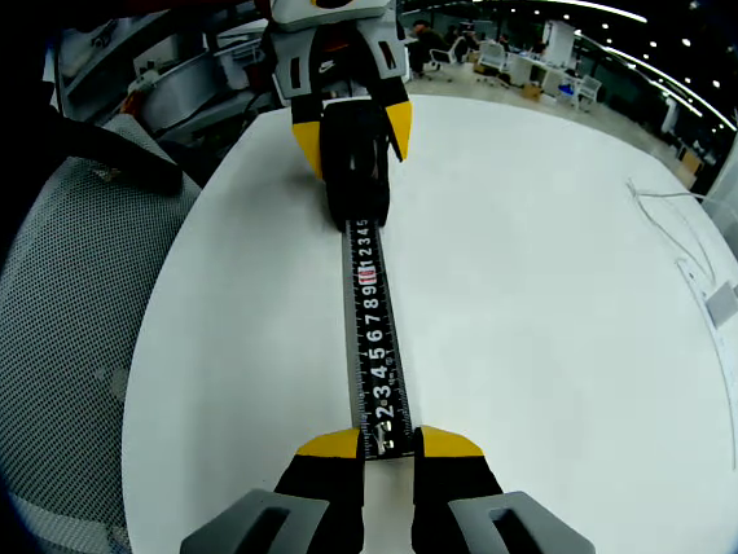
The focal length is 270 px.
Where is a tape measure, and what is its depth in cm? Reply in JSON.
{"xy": [385, 423], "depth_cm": 11.4}
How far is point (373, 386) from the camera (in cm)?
12.6
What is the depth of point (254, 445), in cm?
11.6
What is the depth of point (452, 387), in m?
0.13
